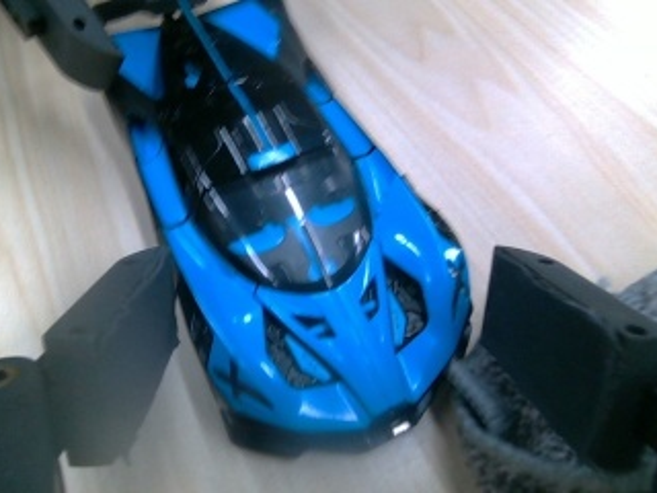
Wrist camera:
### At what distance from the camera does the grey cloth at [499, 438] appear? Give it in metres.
0.085

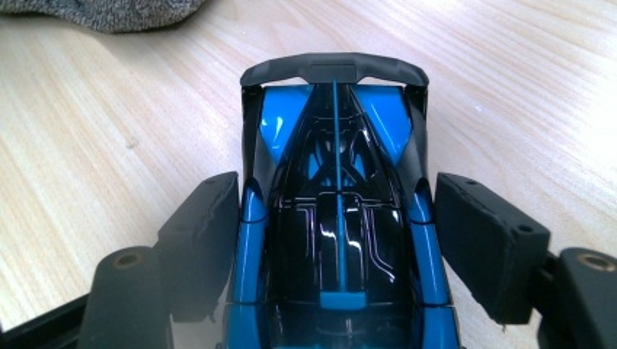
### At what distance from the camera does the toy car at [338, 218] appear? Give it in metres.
0.080

